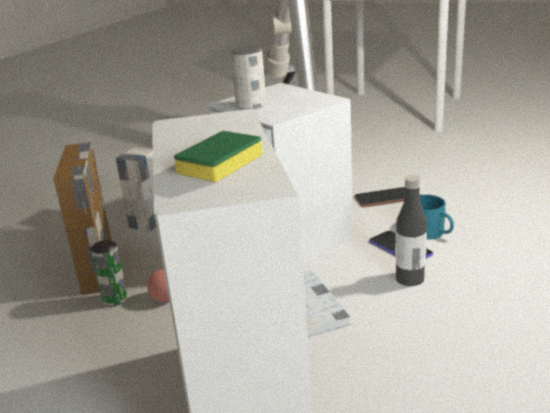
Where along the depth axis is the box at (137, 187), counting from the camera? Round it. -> 1.6 m
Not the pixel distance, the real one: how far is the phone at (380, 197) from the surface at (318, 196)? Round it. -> 0.3 m
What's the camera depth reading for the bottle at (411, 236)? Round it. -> 1.3 m
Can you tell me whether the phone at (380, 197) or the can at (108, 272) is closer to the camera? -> the can
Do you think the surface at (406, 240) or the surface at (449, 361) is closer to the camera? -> the surface at (449, 361)
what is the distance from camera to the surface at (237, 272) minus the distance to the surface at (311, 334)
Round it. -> -0.5 m
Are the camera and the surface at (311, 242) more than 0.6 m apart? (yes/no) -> yes
